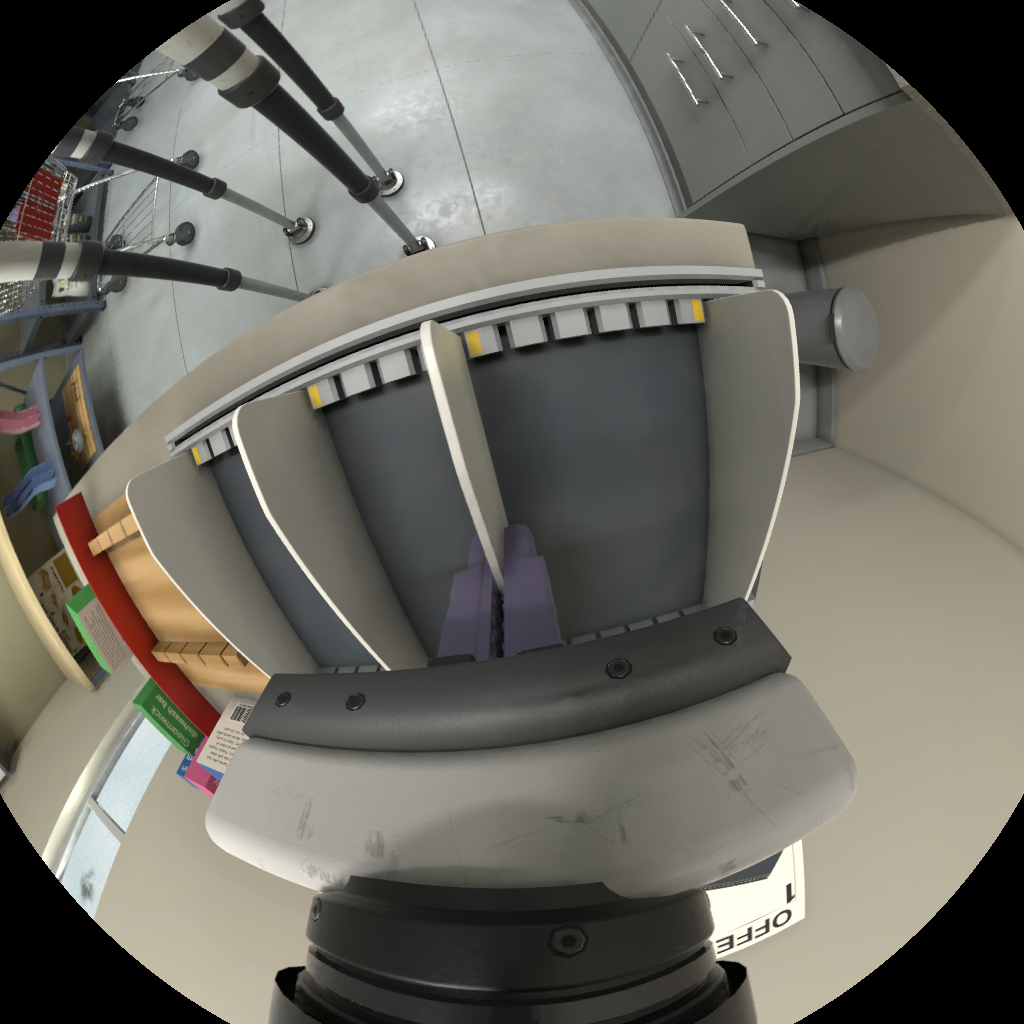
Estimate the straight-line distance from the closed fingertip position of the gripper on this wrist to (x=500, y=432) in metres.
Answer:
0.056

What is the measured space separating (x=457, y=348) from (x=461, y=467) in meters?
0.059

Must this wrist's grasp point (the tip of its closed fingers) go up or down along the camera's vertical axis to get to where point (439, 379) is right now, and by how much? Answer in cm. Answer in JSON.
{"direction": "up", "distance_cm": 4.8}

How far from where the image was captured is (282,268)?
0.767 meters

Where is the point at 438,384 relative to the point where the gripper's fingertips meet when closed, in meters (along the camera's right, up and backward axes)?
(-0.015, 0.047, 0.071)

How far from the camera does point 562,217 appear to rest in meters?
0.756

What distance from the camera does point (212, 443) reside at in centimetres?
15.0

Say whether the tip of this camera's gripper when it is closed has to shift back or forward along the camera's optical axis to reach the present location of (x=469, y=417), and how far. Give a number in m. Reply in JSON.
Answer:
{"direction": "back", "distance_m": 0.036}

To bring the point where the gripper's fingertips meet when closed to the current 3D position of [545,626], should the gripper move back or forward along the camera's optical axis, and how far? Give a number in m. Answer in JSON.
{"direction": "back", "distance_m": 0.065}

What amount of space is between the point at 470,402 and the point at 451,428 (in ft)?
0.150

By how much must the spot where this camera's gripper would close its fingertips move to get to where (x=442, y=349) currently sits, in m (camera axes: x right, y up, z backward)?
(-0.016, 0.060, 0.063)

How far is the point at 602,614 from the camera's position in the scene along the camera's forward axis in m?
0.216

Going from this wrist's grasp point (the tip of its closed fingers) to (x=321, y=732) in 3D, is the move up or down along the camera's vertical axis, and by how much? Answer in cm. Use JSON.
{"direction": "down", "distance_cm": 2.6}

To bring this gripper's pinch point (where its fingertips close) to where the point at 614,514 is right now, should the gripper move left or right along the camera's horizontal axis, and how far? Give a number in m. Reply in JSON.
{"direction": "right", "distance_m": 0.059}

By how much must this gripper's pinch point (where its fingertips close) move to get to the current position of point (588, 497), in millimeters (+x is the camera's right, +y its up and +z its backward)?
(43, 23, -31)

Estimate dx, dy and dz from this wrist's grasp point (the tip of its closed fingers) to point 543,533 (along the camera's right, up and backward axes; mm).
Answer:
(20, 4, -39)

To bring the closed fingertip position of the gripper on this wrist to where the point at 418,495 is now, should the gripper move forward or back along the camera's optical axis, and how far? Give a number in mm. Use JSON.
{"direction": "forward", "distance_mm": 29}

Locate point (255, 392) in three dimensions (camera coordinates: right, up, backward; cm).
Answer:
(-13.4, 6.2, -14.3)

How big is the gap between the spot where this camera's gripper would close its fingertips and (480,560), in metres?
0.028

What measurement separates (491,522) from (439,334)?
0.061 metres
